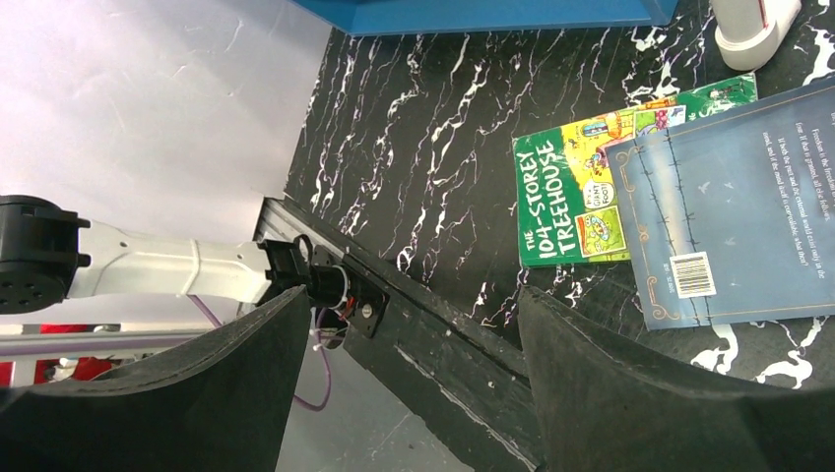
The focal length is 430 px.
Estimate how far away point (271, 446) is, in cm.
10.9
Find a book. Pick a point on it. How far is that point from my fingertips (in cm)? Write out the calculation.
Where the fingertips would meet: at (395, 291), depth ~ 14.9 cm
Book: at (726, 179), depth ~ 29.3 cm
Ahead = object depth - fingertip depth = 29.3 - 14.9 = 14.4 cm
Right of the fingertips ~ 22.2 cm
Down from the fingertips ~ -6.0 cm
Distance = sqrt(ahead**2 + right**2 + down**2) = sqrt(14.4**2 + 22.2**2 + (-6.0)**2) = 27.1 cm
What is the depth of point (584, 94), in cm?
42.2
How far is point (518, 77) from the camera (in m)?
0.479
